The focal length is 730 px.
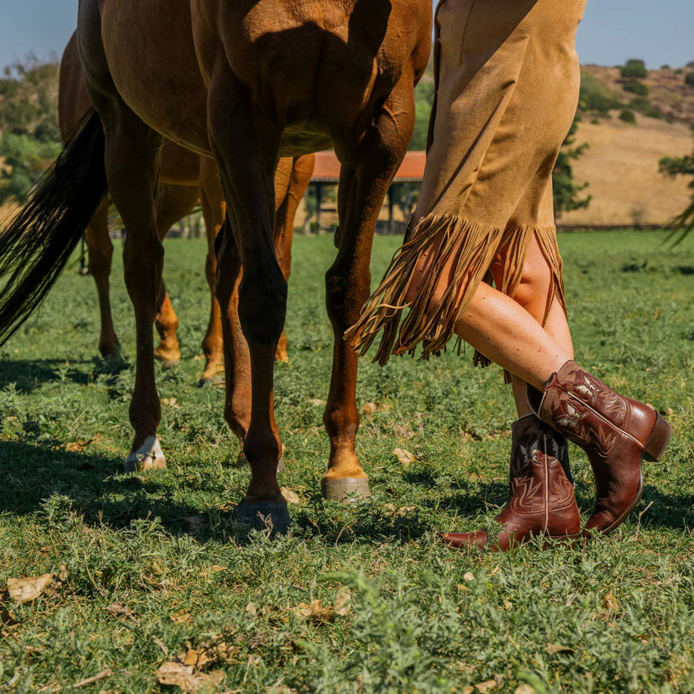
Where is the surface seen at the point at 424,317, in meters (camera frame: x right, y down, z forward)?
(0.25, -0.10, 2.37)

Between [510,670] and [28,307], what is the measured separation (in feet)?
10.7

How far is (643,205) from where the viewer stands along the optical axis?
6931 centimetres

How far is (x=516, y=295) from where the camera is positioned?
2590 millimetres

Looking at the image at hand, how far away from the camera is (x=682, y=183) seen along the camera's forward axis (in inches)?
3113

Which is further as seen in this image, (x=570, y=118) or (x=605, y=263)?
(x=605, y=263)

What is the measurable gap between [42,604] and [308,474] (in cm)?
144

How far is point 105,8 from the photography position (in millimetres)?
3570

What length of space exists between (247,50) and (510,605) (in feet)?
6.29

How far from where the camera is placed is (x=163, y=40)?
3.12 m

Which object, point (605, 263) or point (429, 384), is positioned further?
point (605, 263)

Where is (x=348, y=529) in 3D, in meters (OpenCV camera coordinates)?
(0.01, 0.64, 2.56)

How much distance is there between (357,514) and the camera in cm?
268

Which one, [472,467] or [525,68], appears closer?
[525,68]

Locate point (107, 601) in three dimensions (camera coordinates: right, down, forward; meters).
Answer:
(-0.68, 0.72, 2.08)

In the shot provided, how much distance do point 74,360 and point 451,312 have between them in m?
4.98

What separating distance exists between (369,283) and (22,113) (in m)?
78.9

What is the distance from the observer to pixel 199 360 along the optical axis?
6.52 m

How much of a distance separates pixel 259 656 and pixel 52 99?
225ft

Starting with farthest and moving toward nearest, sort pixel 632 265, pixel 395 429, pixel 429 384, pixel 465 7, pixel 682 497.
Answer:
1. pixel 632 265
2. pixel 429 384
3. pixel 395 429
4. pixel 682 497
5. pixel 465 7

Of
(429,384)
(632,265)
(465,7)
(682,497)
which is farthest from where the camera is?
(632,265)

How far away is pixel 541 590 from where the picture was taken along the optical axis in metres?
1.88

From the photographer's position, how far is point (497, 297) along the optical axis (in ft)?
7.93
